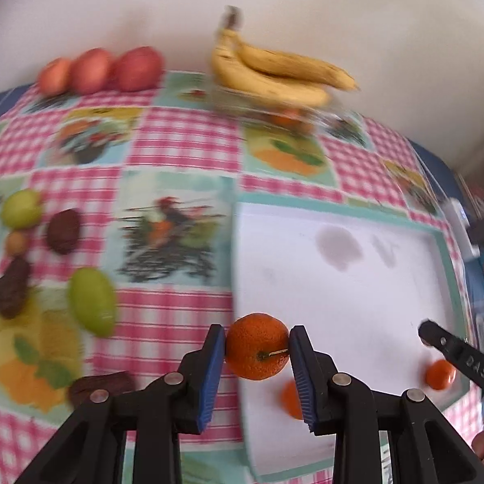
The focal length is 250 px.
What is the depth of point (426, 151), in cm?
47.2
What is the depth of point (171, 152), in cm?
24.1
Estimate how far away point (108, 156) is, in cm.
22.0
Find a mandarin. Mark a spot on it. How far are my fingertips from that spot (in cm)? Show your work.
Where the fingertips would meet: pixel (253, 330), depth ≈ 13.1 cm
Mandarin: pixel (257, 345), depth ≈ 11.7 cm
Ahead = object depth - fingertip depth = 11.7 - 13.1 = -1.4 cm
Right of the fingertips ≈ 0.2 cm
Down from the fingertips ≈ 0.4 cm
Straight-line distance = sqrt(ahead^2 + right^2 + down^2) = sqrt((-1.4)^2 + 0.2^2 + 0.4^2) = 1.5 cm
